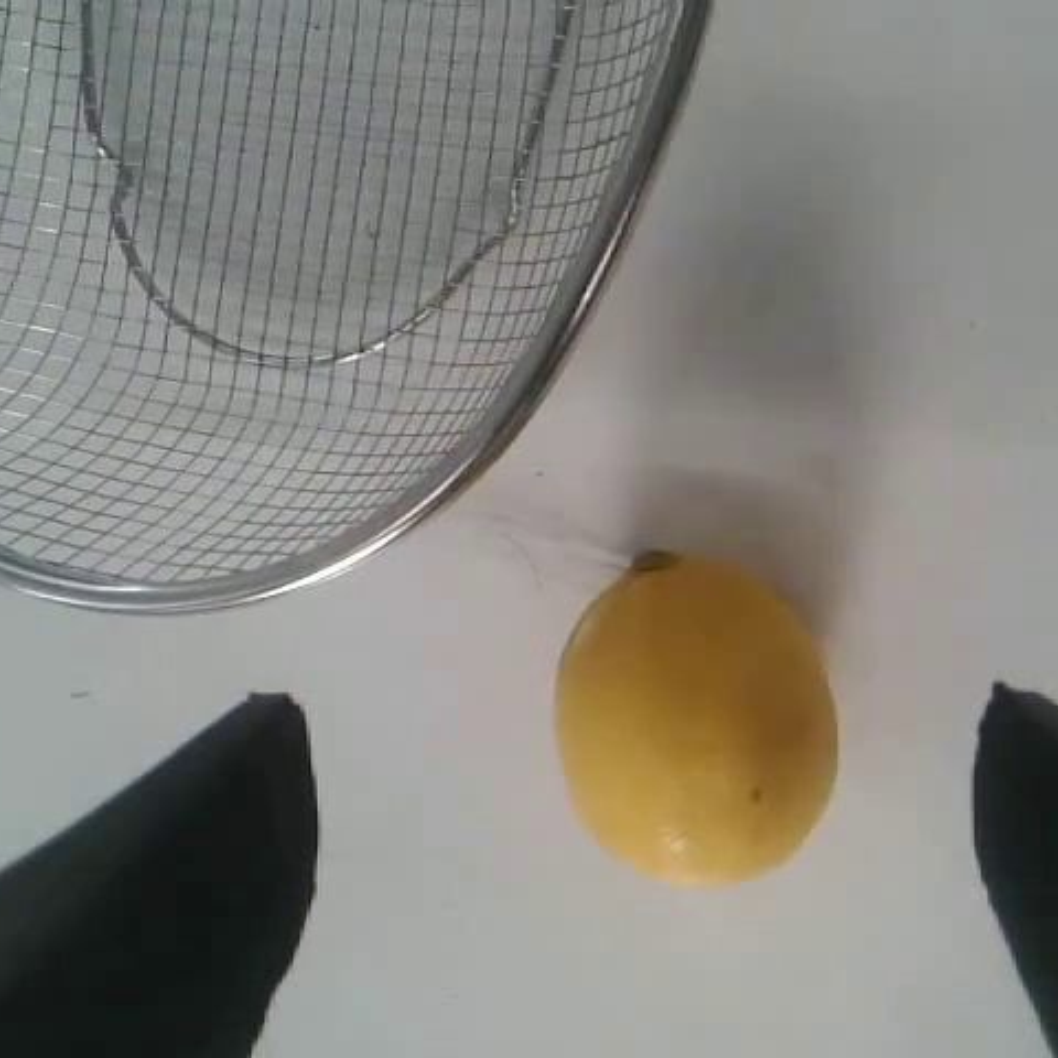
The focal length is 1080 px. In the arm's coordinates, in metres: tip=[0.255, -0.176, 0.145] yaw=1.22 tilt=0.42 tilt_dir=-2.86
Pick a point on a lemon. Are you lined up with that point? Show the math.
Lemon: pixel (695, 710)
Spot straight below the gripper: (763, 634)
Offset right in the image: about -0.012 m
Offset up in the image: about -0.014 m
Image right, in the arm's axes = (cos(yaw), sin(yaw)) = (cos(1.22), sin(1.22)) = (0.344, 0.939)
Image up, in the arm's axes = (-sin(yaw), cos(yaw)) = (-0.939, 0.344)
Move = offset right * image right + offset up * image up = -0.012 * (0.344, 0.939) + (-0.014) * (-0.939, 0.344) = (0.009, -0.016) m
Target = tip + move = (0.255, -0.176) + (0.009, -0.016) = (0.264, -0.192) m
Distance to move = sqrt(0.009^2 + (-0.016)^2) = 0.018 m
Lined up (within 0.02 m)? 0.018 < 0.02, so yes
